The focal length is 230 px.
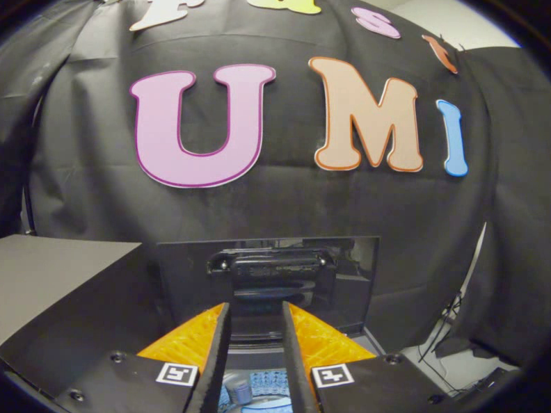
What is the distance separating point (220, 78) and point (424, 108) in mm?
528

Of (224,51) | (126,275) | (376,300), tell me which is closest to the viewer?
(126,275)

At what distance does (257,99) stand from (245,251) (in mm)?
322

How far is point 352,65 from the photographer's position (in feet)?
1.356

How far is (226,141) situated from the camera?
410 mm

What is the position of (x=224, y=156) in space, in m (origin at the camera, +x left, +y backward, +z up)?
(0.096, -0.416, 0.109)

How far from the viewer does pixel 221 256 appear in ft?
1.033

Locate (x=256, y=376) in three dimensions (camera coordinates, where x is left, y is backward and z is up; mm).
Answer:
(37, -365, -427)

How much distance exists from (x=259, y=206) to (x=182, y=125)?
245 millimetres

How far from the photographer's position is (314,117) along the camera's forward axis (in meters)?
0.420

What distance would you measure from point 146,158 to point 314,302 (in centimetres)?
44.1

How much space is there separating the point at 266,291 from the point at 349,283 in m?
0.138

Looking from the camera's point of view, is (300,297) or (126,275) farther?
(300,297)

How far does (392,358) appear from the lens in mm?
62

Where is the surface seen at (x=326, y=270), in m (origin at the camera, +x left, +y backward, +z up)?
(-0.080, -0.333, -0.111)

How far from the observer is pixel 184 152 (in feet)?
1.338

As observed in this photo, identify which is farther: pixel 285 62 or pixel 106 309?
pixel 285 62

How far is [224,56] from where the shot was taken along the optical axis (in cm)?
37.2

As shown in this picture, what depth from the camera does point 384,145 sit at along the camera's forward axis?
1.501 ft

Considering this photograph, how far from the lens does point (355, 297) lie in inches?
13.83

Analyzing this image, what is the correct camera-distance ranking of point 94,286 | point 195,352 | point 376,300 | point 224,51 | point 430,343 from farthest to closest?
point 430,343
point 376,300
point 224,51
point 94,286
point 195,352

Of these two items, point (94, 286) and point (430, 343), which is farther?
point (430, 343)

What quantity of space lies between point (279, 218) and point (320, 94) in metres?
0.309
